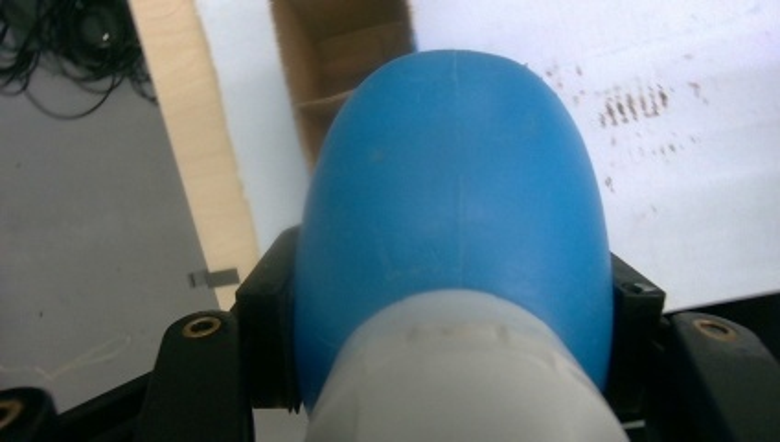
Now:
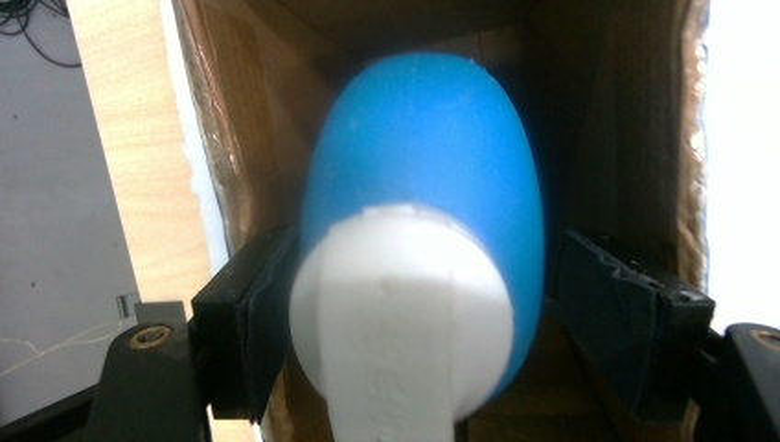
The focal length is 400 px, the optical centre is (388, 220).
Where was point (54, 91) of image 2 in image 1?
[55, 140]
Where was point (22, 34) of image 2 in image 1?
[23, 93]
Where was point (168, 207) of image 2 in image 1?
[227, 210]
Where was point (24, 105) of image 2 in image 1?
[27, 155]
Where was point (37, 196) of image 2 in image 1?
[42, 233]
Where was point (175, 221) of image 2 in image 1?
[232, 218]
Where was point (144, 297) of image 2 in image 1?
[211, 269]
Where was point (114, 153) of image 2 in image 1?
[191, 181]
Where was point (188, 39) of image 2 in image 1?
[304, 136]
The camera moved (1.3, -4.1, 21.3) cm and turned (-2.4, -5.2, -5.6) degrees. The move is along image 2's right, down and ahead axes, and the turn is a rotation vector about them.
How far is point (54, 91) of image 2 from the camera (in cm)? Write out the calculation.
In image 1: (55, 140)
Lens distortion: small
Corrected for the turn = (55, 140) rotated by (2.4, 5.2, 5.6) degrees = (119, 100)
Parallax in x = 119 - 54 = 65 px
Pixels from centre = 119 - 388 = -269 px
Depth = (focal length × move right - pixels from centre × move ahead) / parallax = (400 × 1.3 - (-269) × 21.3) / 65 = (520 - (-5729.7)) / 65 = 6249.7 / 65 = 96.1 cm
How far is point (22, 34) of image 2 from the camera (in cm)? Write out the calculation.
In image 1: (23, 93)
Lens distortion: small
Corrected for the turn = (23, 93) rotated by (2.4, 5.2, 5.6) degrees = (93, 53)
Parallax in x = 93 - 22 = 71 px
Pixels from centre = 93 - 388 = -295 px
Depth = (focal length × move right - pixels from centre × move ahead) / parallax = (400 × 1.3 - (-295) × 21.3) / 71 = (520 - (-6283.5)) / 71 = 6803.5 / 71 = 95.8 cm
